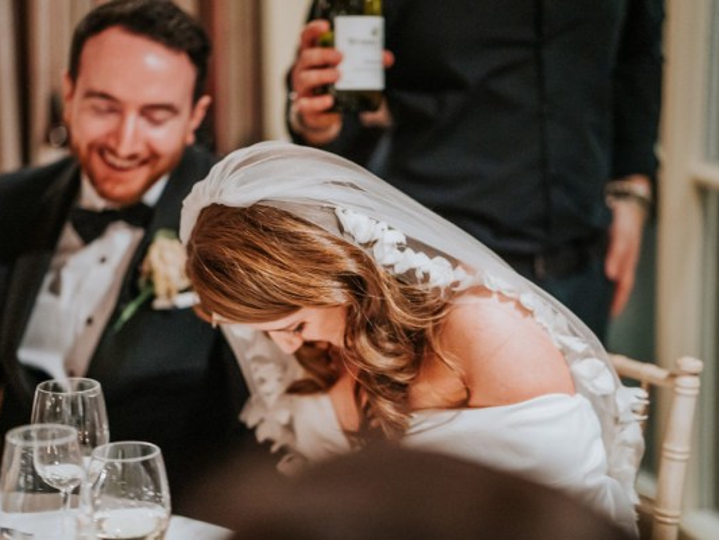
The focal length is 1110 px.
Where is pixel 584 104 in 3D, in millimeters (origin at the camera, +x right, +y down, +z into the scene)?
(341, -250, 1685)

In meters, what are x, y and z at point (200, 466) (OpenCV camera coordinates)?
(-0.26, 0.32, 1.82)

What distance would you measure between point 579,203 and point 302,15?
87cm

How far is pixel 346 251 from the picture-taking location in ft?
4.34

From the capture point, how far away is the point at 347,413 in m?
1.52

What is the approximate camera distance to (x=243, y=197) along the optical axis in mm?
1332

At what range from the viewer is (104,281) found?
6.06ft

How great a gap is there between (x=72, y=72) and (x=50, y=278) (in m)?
0.35

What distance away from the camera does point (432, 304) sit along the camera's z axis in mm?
1334

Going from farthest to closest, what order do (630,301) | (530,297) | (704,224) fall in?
(630,301), (704,224), (530,297)

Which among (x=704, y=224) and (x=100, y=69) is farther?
(x=704, y=224)

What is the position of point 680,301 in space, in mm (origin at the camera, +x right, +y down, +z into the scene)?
(593, 59, 2060)

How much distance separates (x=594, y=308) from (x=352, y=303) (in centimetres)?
59

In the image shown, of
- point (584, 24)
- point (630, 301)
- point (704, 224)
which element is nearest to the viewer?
point (584, 24)

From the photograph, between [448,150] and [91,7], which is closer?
[448,150]

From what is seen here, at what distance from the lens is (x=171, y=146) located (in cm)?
176

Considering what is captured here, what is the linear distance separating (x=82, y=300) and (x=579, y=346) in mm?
891

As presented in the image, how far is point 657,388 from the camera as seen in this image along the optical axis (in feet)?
7.03

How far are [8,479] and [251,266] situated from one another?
380 millimetres

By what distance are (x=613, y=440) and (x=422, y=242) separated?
0.34m

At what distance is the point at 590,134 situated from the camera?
5.58 feet

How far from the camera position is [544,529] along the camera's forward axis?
0.53 meters
